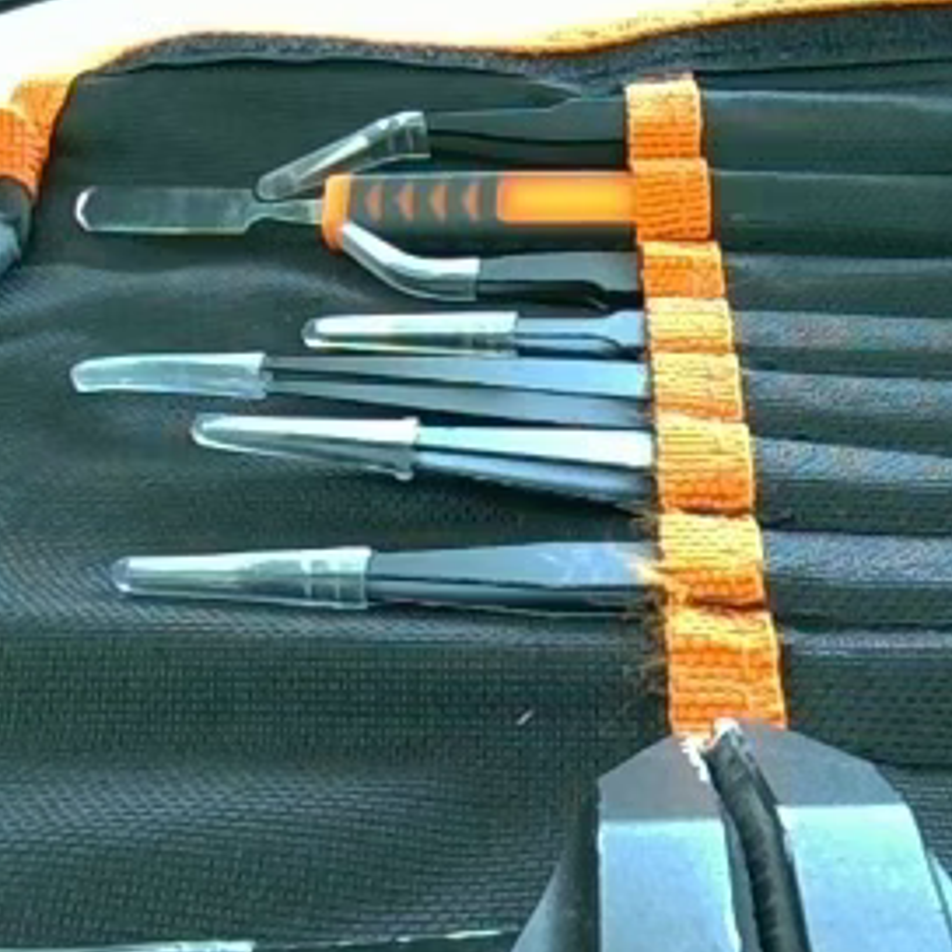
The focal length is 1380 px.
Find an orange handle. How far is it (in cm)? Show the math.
Position in the image: (435, 208)
Endpoints: (323, 211), (631, 211)
Apparent size = 631 - 323 = 308 px
Actual size ≈ 4.2 cm
Depth = focal length * actual size / apparent size = 1380 * 4.2 / 308 = 18.8 cm
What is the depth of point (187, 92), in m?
0.203
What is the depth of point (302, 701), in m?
0.128
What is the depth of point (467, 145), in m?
0.198
